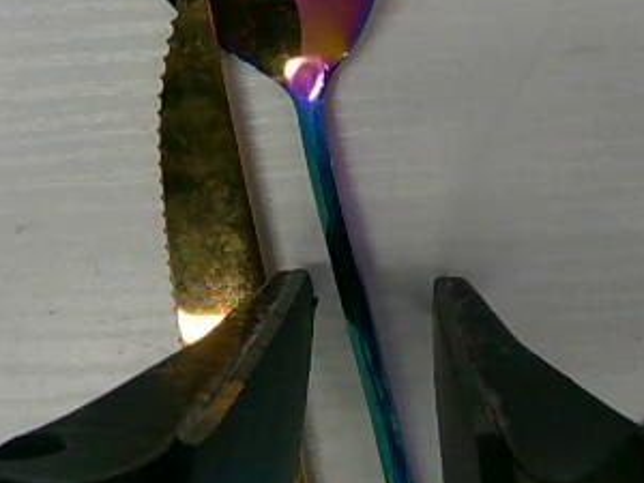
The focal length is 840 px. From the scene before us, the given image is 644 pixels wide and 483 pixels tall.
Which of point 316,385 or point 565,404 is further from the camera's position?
point 316,385

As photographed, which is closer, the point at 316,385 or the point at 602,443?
the point at 602,443

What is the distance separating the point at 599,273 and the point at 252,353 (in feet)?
0.23

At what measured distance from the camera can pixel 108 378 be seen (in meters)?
0.16

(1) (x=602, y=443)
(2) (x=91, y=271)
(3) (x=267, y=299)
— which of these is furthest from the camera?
(2) (x=91, y=271)

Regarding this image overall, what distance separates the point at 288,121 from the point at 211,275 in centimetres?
3.1

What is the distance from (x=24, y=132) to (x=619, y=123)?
0.331 ft

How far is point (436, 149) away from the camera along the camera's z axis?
5.50 inches

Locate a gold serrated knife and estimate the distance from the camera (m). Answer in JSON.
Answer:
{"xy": [207, 172], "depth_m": 0.142}

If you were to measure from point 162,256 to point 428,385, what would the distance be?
0.175 ft

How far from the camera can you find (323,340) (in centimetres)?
15.4

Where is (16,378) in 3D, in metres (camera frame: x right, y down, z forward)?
(-0.057, 0.026, 0.165)

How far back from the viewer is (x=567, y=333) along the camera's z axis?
0.485ft

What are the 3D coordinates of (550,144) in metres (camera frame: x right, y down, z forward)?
(0.038, -0.016, 0.137)

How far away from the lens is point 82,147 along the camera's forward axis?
0.484 ft

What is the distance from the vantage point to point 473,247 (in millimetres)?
145

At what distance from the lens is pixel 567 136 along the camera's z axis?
13.6 centimetres

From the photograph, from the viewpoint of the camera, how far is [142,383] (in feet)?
0.32
